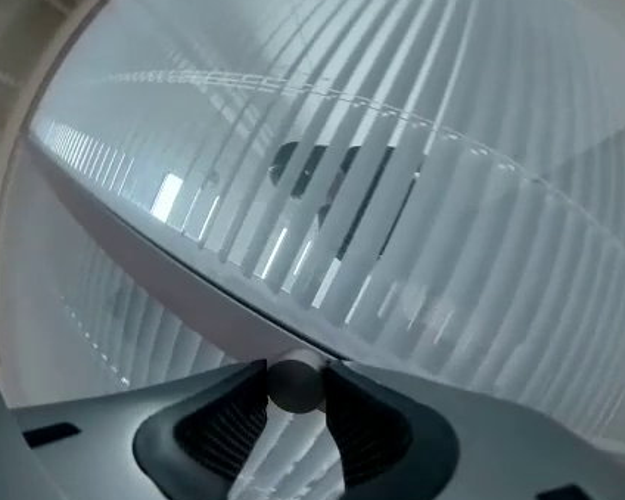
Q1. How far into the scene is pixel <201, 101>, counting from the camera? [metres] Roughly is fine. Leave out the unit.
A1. 0.16

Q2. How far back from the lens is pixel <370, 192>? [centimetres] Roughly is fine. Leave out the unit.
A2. 12

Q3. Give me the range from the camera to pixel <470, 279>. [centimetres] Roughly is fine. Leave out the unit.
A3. 11

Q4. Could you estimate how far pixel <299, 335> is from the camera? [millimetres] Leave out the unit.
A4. 124

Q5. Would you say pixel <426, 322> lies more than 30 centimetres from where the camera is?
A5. no

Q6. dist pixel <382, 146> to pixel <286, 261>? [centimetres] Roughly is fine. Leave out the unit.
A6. 9

